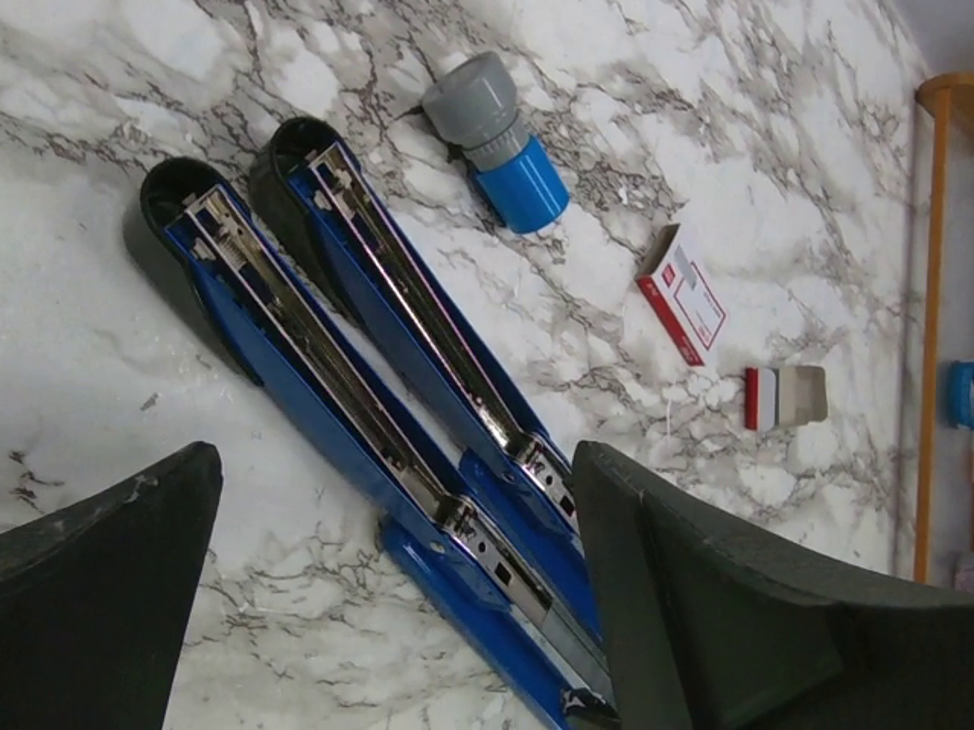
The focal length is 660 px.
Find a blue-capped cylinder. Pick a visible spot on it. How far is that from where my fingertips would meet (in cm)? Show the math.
Where the fingertips would meet: at (398, 456), depth ≈ 14.9 cm
Blue-capped cylinder: at (471, 99), depth ≈ 22.9 cm
Forward = object depth − fingertip depth = 22.9 − 14.9 = 8.0 cm
Right of the fingertips ≈ 2.1 cm
Down from the fingertips ≈ -11.4 cm
Straight-line distance = √(forward² + right² + down²) = √(8.0² + 2.1² + (-11.4)²) = 14.1 cm
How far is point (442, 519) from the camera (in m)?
0.226
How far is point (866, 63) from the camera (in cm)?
51.0
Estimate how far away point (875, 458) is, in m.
0.533
